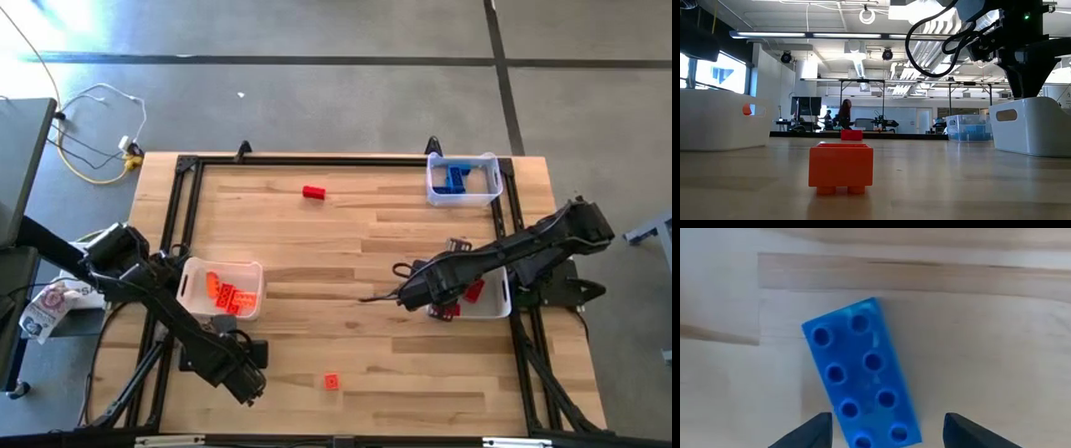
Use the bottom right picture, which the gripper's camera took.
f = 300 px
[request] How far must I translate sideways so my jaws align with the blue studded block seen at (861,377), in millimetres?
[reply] 12 mm to the left.
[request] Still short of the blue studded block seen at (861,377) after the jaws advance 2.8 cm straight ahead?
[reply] Nope.
